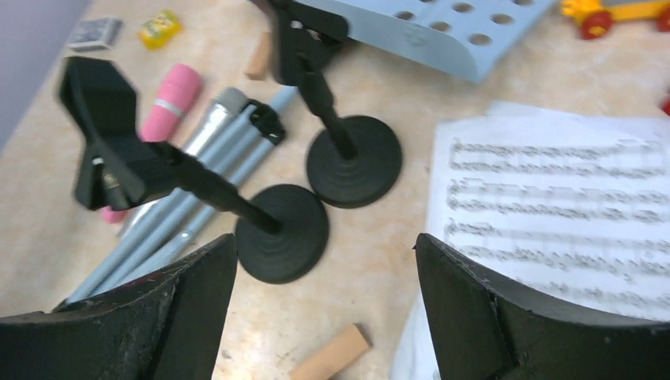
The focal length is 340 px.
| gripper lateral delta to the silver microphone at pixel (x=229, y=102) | left: 124 mm |
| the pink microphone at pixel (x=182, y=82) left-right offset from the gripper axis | left: 205 mm |
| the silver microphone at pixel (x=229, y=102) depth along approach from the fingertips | 271 mm |
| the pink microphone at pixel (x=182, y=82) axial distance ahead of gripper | 336 mm |
